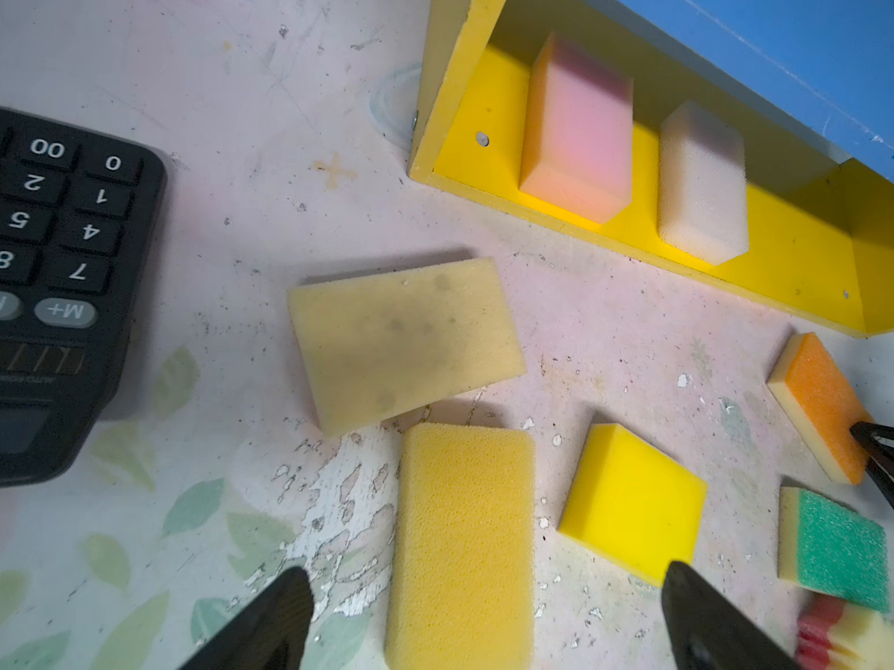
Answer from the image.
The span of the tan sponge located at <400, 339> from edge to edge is 6.9 cm.
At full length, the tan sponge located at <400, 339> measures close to 11.3 cm.
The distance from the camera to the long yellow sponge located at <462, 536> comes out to 19.2 cm.
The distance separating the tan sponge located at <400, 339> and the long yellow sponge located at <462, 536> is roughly 9.7 cm.
